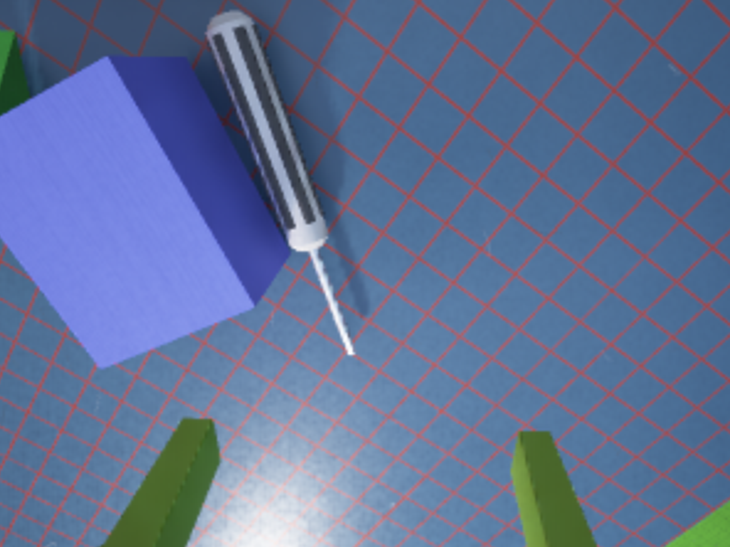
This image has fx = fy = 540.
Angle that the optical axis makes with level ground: 69 degrees
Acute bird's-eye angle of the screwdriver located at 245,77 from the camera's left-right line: 72 degrees
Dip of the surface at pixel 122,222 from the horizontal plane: 0 degrees
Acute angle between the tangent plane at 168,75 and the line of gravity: 0 degrees
